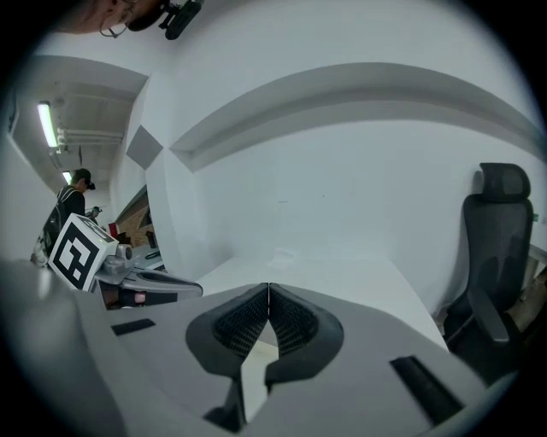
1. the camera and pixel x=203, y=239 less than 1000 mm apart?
yes
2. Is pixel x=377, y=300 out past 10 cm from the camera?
yes
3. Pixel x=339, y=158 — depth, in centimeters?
43.7 cm
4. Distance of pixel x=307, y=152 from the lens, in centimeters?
48.1 cm
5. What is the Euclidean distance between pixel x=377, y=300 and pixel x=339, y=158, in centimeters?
48.7 cm
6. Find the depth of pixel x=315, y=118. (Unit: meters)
0.439 m
